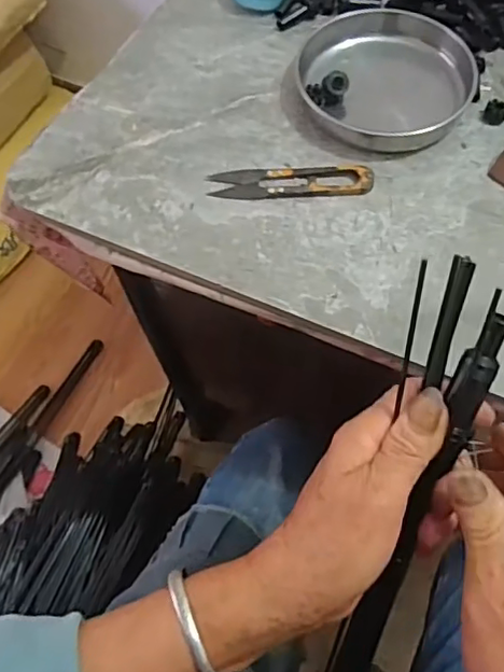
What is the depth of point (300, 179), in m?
0.449
